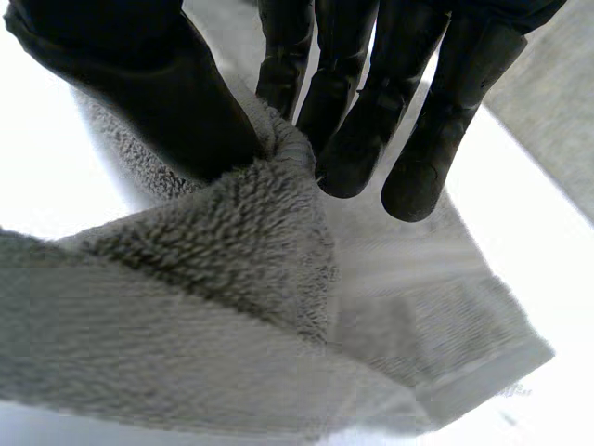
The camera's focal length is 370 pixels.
Which is closer to the camera if you compare point (567, 334) and point (538, 224)?
point (567, 334)
Out of point (530, 44) and point (527, 229), which one is the farther away?
point (530, 44)
the depth at point (584, 307)?
~37.2 centimetres
Give the depth of point (468, 198) relative to the camera.
~38.6 centimetres
